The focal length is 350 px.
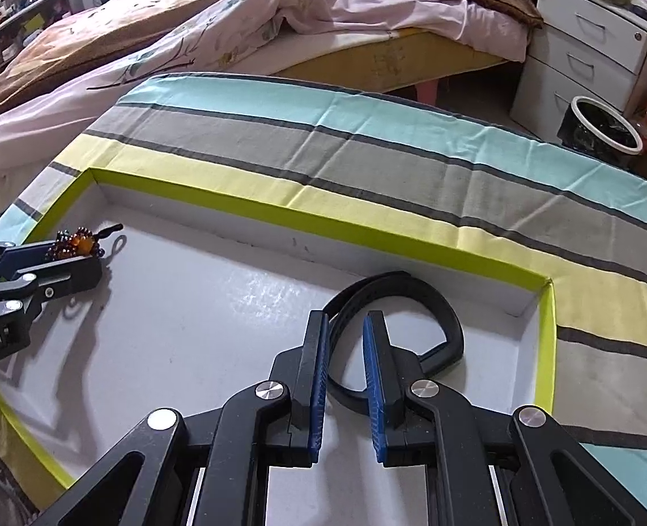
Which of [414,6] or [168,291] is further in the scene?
[414,6]

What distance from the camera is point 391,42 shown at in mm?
685

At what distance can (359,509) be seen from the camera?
111 millimetres

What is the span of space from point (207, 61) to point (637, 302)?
2.217 ft

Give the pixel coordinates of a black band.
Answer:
[436, 308]

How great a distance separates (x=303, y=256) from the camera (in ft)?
0.566

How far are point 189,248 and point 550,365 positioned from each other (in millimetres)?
184

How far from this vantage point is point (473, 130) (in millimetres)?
229

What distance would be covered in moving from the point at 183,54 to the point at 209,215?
0.488 metres

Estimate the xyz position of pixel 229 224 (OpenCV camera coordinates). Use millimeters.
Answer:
(-49, -19, 177)

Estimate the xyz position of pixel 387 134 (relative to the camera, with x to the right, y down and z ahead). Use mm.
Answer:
(45, -91, 233)

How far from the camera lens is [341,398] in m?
0.132

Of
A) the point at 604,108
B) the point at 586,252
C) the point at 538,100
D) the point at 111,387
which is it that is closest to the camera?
the point at 111,387

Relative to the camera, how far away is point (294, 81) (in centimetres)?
27.4

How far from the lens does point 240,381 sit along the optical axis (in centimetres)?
14.4

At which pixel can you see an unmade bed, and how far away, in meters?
[243, 8], 0.494 meters

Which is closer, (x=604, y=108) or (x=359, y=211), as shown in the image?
(x=359, y=211)

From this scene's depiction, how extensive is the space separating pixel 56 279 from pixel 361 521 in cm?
18.0

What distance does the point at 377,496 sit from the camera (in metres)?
0.114
